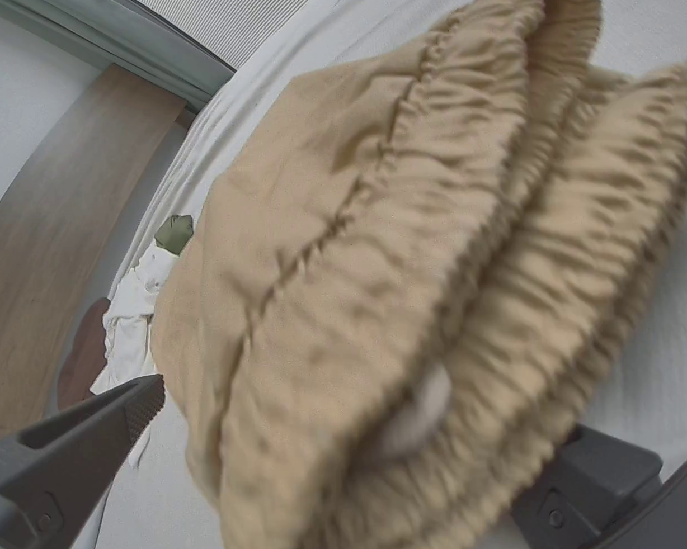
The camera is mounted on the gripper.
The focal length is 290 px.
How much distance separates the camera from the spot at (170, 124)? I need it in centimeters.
Roughly 94.6 cm from the viewpoint.

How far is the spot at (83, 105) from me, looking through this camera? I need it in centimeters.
Approximately 68.8 cm.

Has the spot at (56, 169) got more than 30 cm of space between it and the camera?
Yes

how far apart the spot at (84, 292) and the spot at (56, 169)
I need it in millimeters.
~433 mm

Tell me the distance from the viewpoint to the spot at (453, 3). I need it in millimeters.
About 150 mm.

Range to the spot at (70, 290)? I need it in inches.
It's roughly 25.5 in from the lens.

